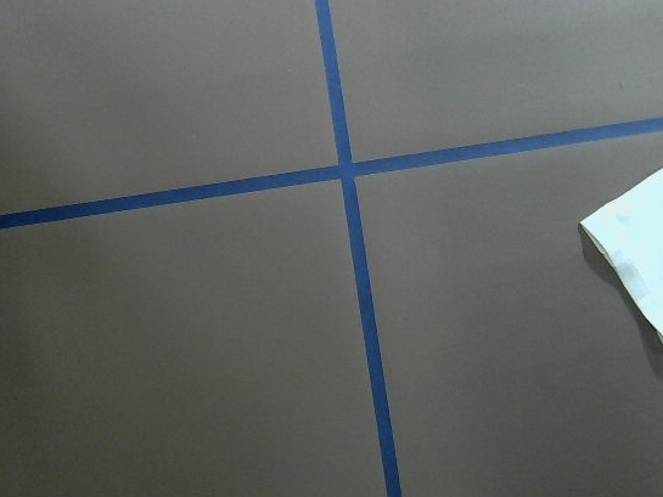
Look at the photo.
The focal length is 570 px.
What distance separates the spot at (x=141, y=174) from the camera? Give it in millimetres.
411 mm

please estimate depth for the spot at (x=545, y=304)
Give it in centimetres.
39.1 cm

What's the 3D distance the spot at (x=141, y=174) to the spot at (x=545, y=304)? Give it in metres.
0.301 m

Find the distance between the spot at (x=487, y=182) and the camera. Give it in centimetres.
39.8 cm

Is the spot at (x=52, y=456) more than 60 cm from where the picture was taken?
no

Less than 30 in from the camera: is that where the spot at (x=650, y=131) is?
yes

